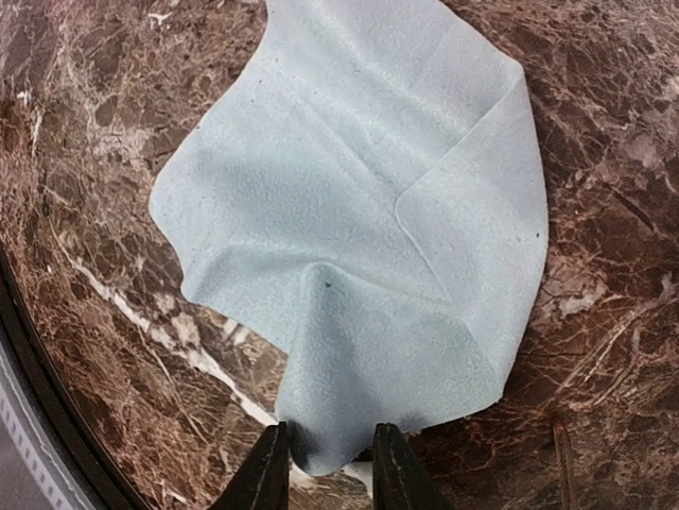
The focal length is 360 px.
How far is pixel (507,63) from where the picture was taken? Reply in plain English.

Looking through the camera, pixel (507,63) is about 8.9 centimetres away.

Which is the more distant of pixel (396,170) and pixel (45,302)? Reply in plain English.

Looking at pixel (396,170) and pixel (45,302), the one further back is pixel (45,302).

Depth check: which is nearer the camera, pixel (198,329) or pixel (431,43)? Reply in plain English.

Between pixel (431,43) and pixel (198,329), the nearer to the camera turns out to be pixel (431,43).

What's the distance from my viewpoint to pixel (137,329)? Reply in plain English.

The range from the camera to pixel (137,329) is 13.2 centimetres.

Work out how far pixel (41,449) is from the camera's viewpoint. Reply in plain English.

The distance from the camera to pixel (41,449) is 16.4 centimetres.

